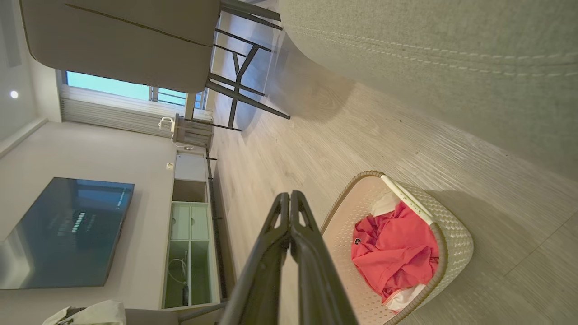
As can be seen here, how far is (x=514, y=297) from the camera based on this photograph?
31.8 centimetres

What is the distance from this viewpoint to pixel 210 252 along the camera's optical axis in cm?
179.2

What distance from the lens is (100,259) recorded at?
169.6 cm

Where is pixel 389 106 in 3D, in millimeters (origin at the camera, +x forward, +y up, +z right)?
(581, 143, 268)

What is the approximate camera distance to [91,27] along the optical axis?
25.53 inches

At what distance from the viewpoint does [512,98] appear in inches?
5.13

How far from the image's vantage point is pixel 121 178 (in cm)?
265.6

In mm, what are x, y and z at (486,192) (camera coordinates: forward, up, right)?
(373, -55, 344)

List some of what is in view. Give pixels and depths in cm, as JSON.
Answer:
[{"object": "basket", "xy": [451, 234], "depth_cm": 31.5}, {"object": "TV", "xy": [63, 232], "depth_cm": 176.3}]

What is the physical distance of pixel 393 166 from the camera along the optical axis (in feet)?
1.81

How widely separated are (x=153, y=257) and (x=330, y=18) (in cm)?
237.6

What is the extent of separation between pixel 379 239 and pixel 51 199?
2840 millimetres

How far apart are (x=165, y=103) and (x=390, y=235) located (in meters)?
4.15

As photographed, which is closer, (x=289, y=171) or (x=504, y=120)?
(x=504, y=120)

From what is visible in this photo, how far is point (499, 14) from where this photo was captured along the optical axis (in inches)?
4.60

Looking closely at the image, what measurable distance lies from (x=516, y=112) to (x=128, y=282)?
7.774 feet

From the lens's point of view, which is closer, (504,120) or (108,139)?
(504,120)
